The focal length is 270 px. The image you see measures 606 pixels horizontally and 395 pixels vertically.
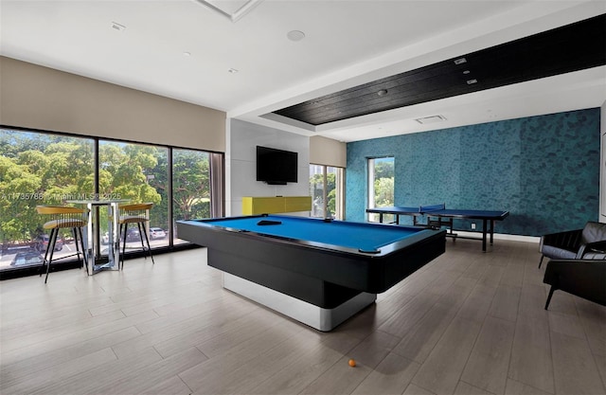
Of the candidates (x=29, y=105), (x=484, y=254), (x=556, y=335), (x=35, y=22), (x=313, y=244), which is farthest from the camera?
(x=484, y=254)

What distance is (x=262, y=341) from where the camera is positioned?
217cm

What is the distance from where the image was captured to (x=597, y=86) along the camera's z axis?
4.44 metres

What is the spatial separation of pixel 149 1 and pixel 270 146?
429 centimetres

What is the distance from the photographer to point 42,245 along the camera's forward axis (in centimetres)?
409

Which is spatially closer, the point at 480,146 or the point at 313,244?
the point at 313,244

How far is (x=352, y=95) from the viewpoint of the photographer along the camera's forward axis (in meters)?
5.13

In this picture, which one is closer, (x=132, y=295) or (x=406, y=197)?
(x=132, y=295)

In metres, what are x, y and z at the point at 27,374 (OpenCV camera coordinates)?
(-1.79, 1.15, 1.78)

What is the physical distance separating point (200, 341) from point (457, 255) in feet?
15.8

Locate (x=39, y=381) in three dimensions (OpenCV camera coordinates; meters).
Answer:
(-1.66, 1.15, 1.71)

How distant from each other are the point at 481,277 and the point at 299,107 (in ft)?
14.8

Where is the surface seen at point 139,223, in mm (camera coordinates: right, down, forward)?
(-2952, 462, 4926)

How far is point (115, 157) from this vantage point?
472 cm

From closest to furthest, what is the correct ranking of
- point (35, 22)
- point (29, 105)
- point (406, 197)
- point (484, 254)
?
point (35, 22) < point (29, 105) < point (484, 254) < point (406, 197)

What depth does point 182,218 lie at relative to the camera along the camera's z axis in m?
5.62

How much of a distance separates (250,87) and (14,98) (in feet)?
10.6

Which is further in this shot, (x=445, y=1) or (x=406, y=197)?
(x=406, y=197)

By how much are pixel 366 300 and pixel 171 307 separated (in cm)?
201

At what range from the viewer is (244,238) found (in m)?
2.38

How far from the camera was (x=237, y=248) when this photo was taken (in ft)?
8.08

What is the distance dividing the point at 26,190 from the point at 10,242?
74cm

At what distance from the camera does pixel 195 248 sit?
18.8 feet
